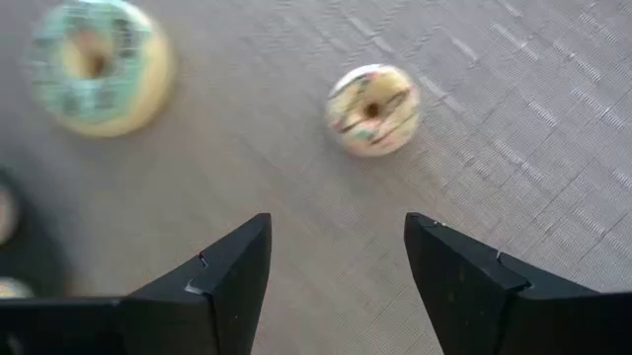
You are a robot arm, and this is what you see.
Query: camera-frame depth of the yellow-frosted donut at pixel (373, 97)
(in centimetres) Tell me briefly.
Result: Depth: 17.1 cm.
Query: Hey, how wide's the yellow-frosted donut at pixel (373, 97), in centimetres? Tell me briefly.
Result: Looks like 4.7 cm.
